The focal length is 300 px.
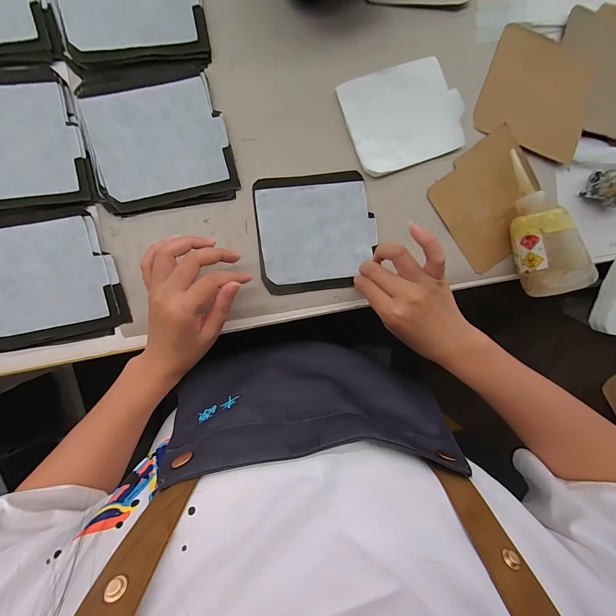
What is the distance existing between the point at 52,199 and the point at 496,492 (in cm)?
48.5

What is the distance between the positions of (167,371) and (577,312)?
602 millimetres

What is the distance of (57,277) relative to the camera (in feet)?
1.033

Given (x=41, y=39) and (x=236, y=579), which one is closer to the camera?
(x=236, y=579)

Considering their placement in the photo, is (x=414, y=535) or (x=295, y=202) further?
(x=295, y=202)

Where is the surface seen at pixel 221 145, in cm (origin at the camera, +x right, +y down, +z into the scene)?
(-9.4, -17.6, 32.7)

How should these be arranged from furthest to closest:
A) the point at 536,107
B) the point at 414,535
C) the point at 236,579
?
the point at 536,107, the point at 414,535, the point at 236,579

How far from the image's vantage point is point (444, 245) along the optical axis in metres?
0.367

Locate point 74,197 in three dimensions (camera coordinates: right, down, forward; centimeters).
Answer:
(-24.4, -11.5, 31.7)

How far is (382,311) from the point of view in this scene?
11.54 inches

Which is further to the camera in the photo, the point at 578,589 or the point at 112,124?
the point at 112,124

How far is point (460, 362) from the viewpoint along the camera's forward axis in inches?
12.21

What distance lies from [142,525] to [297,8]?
49.5 cm

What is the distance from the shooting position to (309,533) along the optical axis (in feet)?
0.605

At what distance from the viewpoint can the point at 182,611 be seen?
147 mm

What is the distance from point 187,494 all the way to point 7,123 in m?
0.393

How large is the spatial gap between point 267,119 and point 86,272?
0.257m

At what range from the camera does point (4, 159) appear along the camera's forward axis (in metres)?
0.305

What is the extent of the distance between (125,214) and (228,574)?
332mm

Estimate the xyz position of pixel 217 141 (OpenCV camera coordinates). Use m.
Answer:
(-0.097, -0.180, 0.326)

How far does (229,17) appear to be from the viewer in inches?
12.84

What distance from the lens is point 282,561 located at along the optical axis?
6.76 inches

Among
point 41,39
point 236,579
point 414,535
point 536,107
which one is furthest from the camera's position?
point 536,107
